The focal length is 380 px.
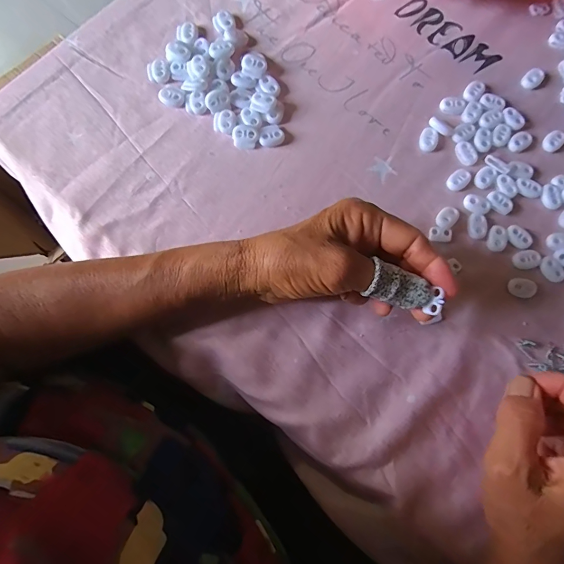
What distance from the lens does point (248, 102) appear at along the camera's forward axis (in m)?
0.335

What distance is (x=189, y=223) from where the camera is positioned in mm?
312

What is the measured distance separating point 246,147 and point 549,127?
27.3 centimetres

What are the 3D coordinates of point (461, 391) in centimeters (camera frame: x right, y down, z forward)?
(13.7, 8.4, 29.1)

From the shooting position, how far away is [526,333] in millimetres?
303

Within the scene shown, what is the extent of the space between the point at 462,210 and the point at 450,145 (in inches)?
2.35

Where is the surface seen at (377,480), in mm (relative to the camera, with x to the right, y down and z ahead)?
(68, 142, 272)

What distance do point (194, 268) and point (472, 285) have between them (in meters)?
0.219

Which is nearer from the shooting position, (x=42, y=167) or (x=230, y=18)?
(x=42, y=167)

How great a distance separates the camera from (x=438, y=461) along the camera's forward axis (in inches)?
10.99

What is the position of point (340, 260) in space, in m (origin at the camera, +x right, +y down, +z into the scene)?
(0.035, -0.013, 0.226)

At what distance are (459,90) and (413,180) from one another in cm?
10.0

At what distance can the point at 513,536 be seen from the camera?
0.218 m

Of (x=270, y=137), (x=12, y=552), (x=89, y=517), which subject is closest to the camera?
(x=12, y=552)

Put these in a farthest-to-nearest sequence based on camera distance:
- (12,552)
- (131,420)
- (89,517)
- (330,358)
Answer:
(330,358)
(131,420)
(89,517)
(12,552)

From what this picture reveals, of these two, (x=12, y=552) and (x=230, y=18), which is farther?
(x=230, y=18)

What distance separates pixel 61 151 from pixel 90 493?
27.2cm

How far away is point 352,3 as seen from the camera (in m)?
0.367

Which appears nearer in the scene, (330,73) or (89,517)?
(89,517)

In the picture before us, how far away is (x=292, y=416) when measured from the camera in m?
0.283

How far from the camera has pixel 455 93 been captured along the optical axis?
1.131 feet

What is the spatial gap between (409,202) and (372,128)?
7.5 cm

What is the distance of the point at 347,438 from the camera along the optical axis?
280 millimetres
